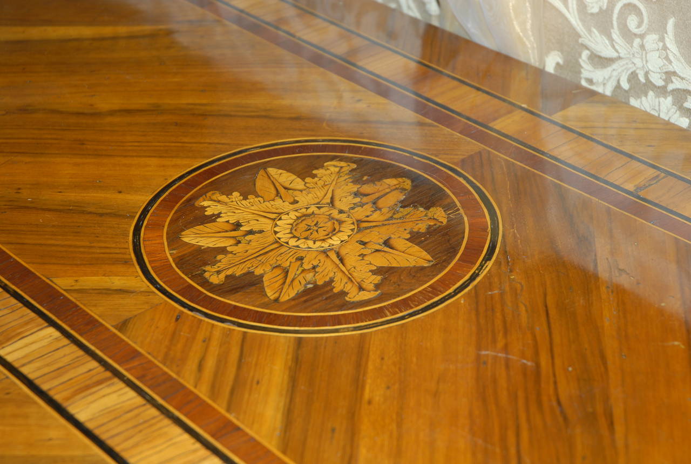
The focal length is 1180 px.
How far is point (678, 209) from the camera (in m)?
0.64
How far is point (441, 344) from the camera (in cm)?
56.7
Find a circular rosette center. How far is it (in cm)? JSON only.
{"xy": [313, 227], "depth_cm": 64.1}
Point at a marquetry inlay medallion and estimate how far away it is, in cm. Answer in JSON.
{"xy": [315, 236], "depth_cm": 63.3}
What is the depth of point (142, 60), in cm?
82.6
